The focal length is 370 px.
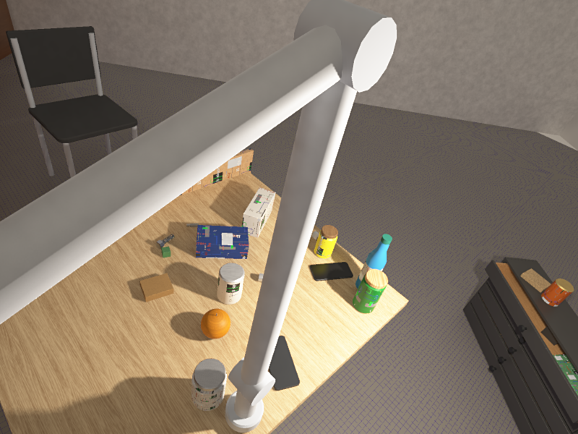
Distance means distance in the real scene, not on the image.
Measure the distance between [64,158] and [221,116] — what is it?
2.684m

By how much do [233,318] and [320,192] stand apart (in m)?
0.733

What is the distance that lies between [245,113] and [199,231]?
3.229ft

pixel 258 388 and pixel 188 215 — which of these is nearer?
pixel 258 388

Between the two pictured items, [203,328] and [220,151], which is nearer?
[220,151]

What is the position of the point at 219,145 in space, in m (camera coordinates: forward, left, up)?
(0.279, 0.053, 0.054)

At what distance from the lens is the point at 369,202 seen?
275.3 centimetres

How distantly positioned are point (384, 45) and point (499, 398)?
1935 mm

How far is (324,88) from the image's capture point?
0.339 m

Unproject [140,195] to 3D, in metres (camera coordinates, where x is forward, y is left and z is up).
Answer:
(0.252, 0.101, 0.015)

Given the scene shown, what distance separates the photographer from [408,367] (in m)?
1.771

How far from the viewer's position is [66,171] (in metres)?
2.406

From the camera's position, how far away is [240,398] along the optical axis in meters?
0.794

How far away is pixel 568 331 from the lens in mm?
1533

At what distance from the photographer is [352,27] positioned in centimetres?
32.3

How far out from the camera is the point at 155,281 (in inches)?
43.17

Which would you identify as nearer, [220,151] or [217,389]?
[220,151]
